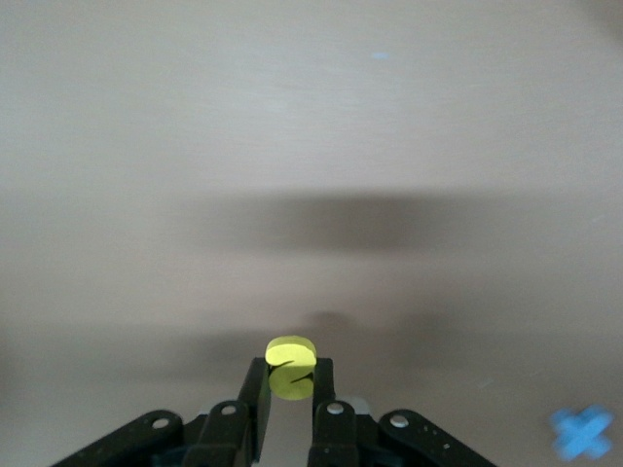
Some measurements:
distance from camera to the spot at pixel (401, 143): 185 mm.
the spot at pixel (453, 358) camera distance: 205 mm.
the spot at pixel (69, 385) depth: 225 mm.
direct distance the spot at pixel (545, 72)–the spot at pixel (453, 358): 150 mm.
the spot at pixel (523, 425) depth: 209 mm.
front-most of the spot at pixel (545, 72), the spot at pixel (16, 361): The spot at pixel (545, 72).
